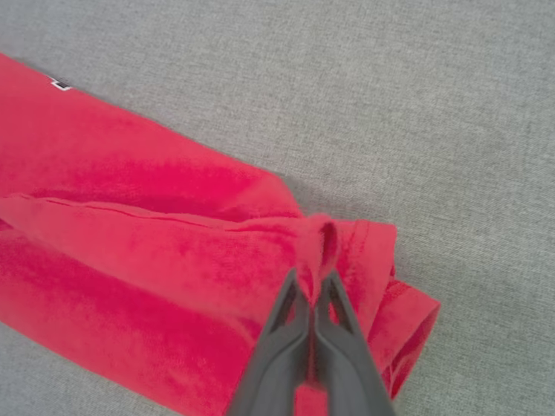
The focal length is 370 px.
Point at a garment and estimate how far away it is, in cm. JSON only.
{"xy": [21, 195], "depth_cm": 19.3}
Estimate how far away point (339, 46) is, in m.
0.212
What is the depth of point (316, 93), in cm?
20.5
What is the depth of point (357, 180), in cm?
19.1
